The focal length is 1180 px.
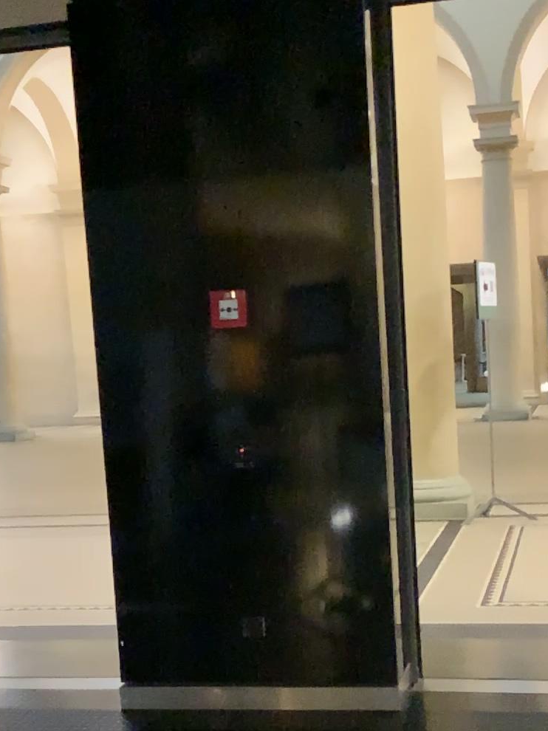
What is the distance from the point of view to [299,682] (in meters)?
4.47

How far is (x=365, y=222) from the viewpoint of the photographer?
406cm

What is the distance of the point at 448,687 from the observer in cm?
460

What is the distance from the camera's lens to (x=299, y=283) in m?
4.17

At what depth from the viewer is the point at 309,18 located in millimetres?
4092

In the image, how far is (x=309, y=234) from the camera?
4.13 metres

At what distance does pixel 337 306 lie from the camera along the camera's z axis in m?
4.14

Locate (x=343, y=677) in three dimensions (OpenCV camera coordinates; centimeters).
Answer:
(26, 119, 442)

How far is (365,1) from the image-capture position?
4.06 metres

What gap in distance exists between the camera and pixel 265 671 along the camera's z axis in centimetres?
451
